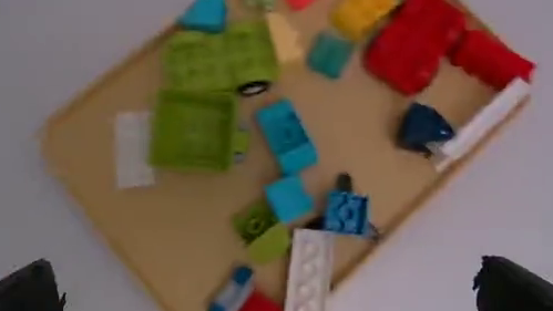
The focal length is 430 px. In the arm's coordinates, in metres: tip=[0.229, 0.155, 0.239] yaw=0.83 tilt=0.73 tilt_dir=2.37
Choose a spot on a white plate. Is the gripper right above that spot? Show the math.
White plate: at (307, 294)
Where the gripper would land: (261, 258)
Gap right in the image ≈ 0.036 m
Gap up in the image ≈ -0.028 m
Image right, in the arm's axes = (cos(yaw), sin(yaw)) = (cos(0.83), sin(0.83)) = (0.675, 0.738)
Image up, in the arm's axes = (-sin(yaw), cos(yaw)) = (-0.738, 0.675)
Move = gap right × image right + gap up × image up = 0.036 × (0.675, 0.738) + (-0.028) × (-0.738, 0.675) = (0.045, 0.008) m
Goal = tip + move = (0.229, 0.155) + (0.045, 0.008) = (0.274, 0.163) m
Length of the move = √(0.045² + 0.008²) = 0.046 m
Lined up (within 0.02 m)? 0.046 ≥ 0.02, so no
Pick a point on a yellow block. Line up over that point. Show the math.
Yellow block: at (364, 9)
Where the gripper would land: (261, 258)
Gap right in the image ≈ 0.094 m
Gap up in the image ≈ 0.216 m
Image right, in the arm's axes = (cos(yaw), sin(yaw)) = (cos(0.83), sin(0.83)) = (0.675, 0.738)
Image up, in the arm's axes = (-sin(yaw), cos(yaw)) = (-0.738, 0.675)
Move = gap right × image right + gap up × image up = 0.094 × (0.675, 0.738) + 0.216 × (-0.738, 0.675) = (-0.096, 0.215) m
Goal = tip + move = (0.229, 0.155) + (-0.096, 0.215) = (0.133, 0.370) m
Length of the move = √((-0.096)² + 0.215²) = 0.235 m
Lined up before moving (within 0.02 m)? 0.235 ≥ 0.02, so no
